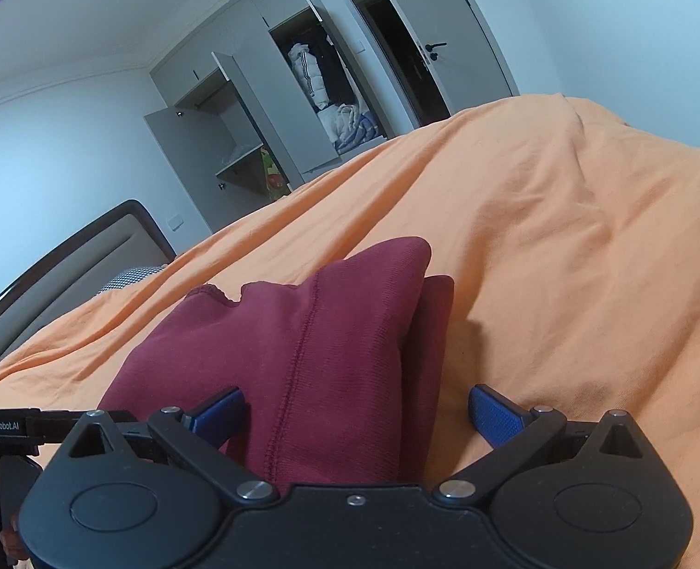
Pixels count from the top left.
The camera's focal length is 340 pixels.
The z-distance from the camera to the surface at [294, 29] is 8.1 feet.
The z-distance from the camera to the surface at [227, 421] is 0.3 feet.
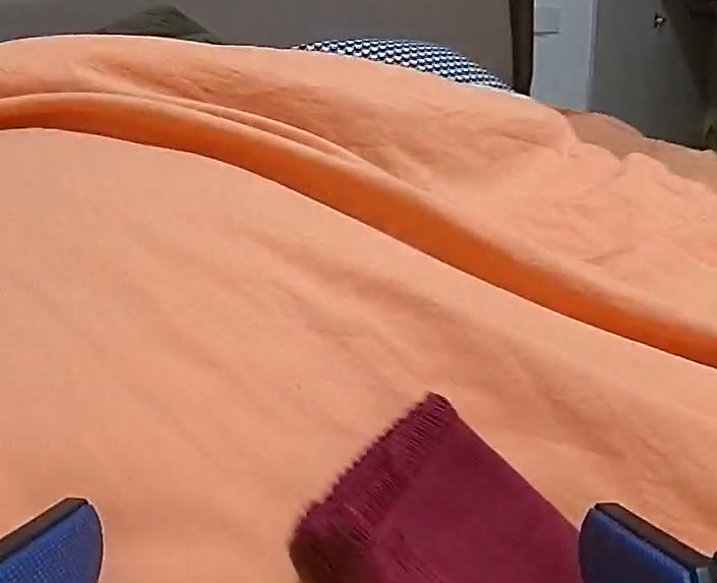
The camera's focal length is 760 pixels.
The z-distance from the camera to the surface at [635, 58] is 9.4 feet.
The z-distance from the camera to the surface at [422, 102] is 2.0 feet.
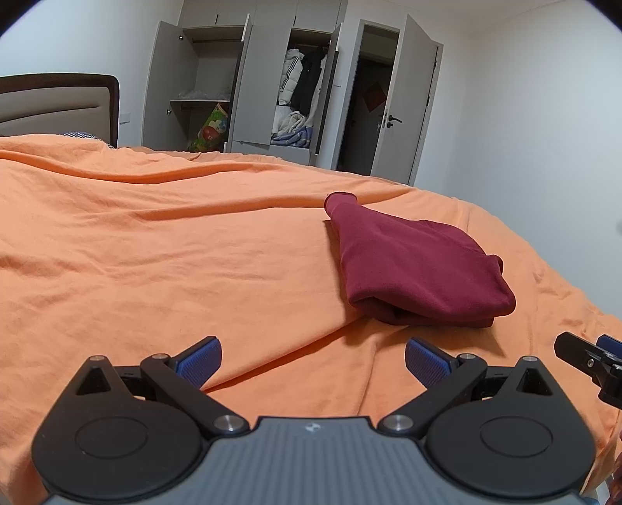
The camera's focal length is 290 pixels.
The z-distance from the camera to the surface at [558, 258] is 4.5 feet.
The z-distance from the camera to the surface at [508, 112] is 6.0 feet.
